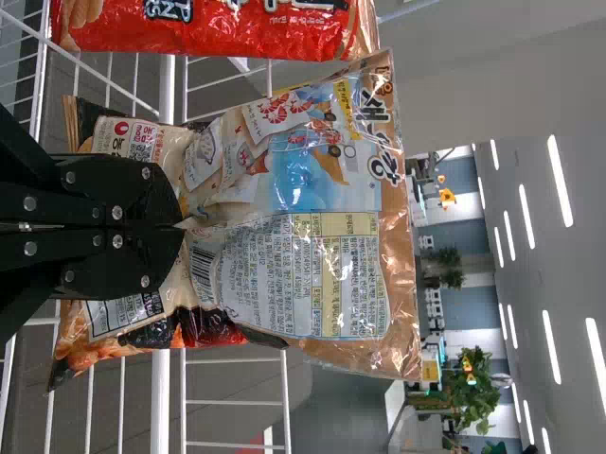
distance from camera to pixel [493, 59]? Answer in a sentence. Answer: Looking through the camera, pixel [493, 59] is about 125cm away.
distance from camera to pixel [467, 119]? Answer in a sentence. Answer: Looking through the camera, pixel [467, 119] is about 159cm away.
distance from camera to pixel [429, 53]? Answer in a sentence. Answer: Looking through the camera, pixel [429, 53] is about 131cm away.
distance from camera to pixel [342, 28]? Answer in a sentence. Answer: Looking through the camera, pixel [342, 28] is about 26cm away.
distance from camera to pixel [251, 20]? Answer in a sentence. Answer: Looking through the camera, pixel [251, 20] is about 25cm away.
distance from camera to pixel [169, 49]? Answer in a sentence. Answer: Looking through the camera, pixel [169, 49] is about 25cm away.
